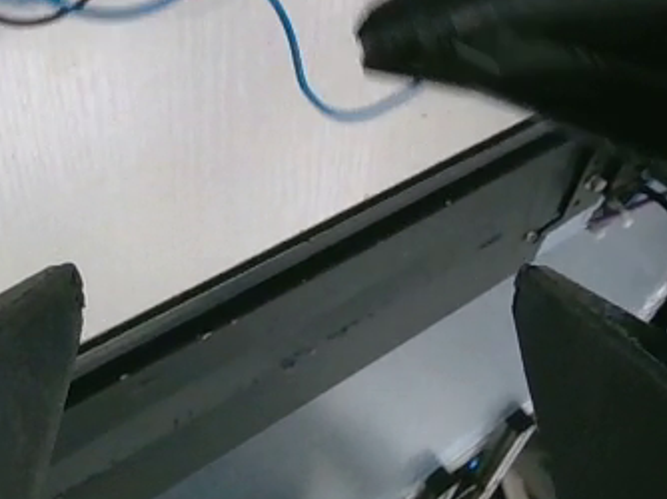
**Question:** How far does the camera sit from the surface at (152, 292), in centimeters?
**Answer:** Roughly 30.4cm.

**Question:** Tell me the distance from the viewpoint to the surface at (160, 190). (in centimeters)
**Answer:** Roughly 26.5cm.

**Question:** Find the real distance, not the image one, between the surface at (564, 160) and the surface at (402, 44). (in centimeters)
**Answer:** Roughly 33.4cm.

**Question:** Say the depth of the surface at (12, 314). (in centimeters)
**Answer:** Roughly 11.4cm.

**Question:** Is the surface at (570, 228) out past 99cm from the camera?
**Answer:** No.

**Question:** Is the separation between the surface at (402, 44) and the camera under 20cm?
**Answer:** Yes.

